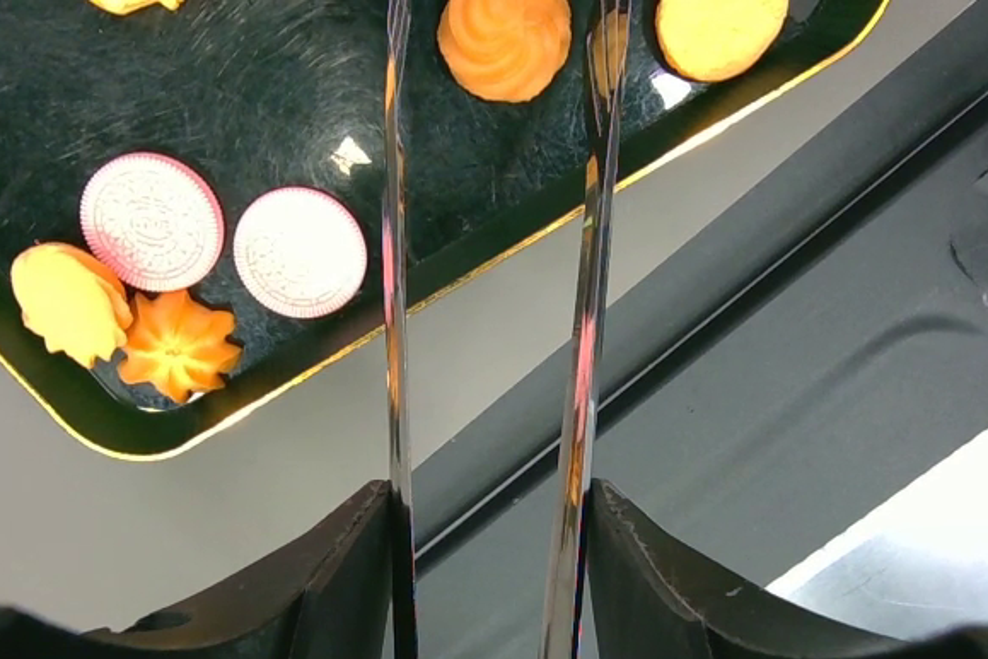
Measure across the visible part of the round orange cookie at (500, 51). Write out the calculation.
Physical size ~ 3.9 cm
Edge pixels: (442, 51), (567, 51)
Size in pixels = 567 - 442 = 125 px
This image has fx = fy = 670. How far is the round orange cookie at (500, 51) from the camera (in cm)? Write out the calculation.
Distance = focal length * physical size / size in pixels = 670 * 3.9 / 125 = 20.9 cm
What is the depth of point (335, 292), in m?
0.233
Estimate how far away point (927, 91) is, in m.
0.243
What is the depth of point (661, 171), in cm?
23.9
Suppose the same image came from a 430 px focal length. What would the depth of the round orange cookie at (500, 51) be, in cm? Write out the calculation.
Distance = focal length * physical size / size in pixels = 430 * 3.9 / 125 = 13.4 cm
